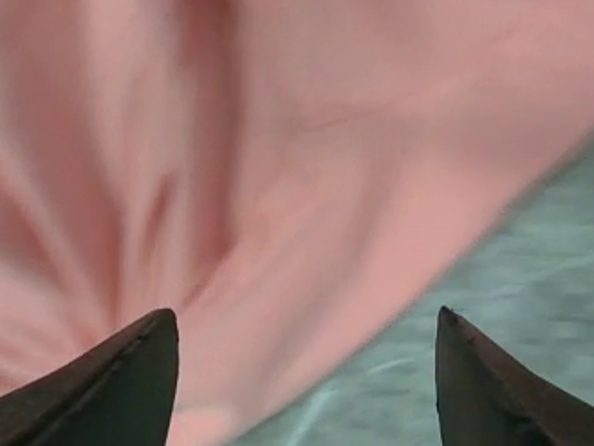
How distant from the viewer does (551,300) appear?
0.241 m

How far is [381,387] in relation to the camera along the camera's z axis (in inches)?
10.80

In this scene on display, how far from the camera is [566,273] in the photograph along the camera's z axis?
23.7 cm

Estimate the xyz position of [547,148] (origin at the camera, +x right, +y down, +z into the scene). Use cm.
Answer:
(8.3, -2.4, 23.1)

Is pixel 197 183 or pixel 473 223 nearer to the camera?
pixel 473 223

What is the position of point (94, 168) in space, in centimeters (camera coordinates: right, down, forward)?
(-8.6, -2.3, 30.7)

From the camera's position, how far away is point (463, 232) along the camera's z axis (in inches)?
9.79

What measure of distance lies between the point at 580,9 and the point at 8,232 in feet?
0.860

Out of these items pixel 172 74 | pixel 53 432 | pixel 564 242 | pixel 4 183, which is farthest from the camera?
pixel 4 183

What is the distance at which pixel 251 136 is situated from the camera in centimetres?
27.3

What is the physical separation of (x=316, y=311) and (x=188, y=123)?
9.0 cm

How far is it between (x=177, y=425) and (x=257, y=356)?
0.057m

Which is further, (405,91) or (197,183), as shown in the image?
(197,183)

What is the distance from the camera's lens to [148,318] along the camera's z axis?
0.140 metres

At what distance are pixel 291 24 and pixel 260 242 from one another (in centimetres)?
8.4

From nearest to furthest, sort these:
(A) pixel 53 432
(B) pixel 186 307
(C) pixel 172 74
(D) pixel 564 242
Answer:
(A) pixel 53 432 < (D) pixel 564 242 < (C) pixel 172 74 < (B) pixel 186 307

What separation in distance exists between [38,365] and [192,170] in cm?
13.7

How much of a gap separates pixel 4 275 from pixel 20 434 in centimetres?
28.2

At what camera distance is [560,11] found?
22.2 cm

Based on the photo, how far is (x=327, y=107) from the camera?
0.260 m

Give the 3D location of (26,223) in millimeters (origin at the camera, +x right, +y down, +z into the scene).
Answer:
(-123, 0, 330)

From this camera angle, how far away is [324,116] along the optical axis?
0.261 metres
